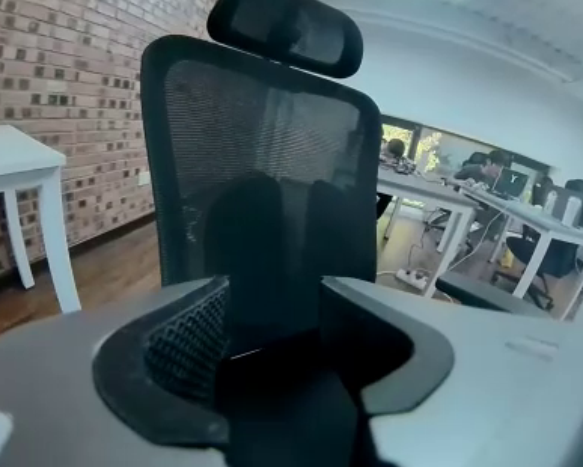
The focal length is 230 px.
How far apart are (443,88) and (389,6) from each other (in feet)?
4.640

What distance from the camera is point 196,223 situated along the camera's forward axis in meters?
0.304

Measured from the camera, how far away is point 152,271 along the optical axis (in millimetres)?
1170

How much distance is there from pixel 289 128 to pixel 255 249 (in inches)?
8.64

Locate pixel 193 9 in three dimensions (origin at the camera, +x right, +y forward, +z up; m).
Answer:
(-0.687, 1.002, 1.530)

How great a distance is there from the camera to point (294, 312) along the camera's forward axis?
1.438 feet

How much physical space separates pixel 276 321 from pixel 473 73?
389.2 cm

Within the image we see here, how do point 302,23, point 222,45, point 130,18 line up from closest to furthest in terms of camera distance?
point 222,45, point 302,23, point 130,18

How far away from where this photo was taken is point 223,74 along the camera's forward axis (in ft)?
0.970

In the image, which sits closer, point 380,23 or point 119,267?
point 119,267

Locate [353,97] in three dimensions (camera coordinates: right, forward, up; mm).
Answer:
(149, 451, 305)

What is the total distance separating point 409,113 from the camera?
272.3 cm

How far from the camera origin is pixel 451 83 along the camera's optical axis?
7.757 ft

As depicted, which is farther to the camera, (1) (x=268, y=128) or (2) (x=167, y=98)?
(1) (x=268, y=128)

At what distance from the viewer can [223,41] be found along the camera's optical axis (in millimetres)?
297

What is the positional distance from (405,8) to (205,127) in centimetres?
292.2

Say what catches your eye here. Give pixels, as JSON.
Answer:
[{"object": "dark armrest", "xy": [405, 377]}]

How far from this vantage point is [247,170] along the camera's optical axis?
33.9cm
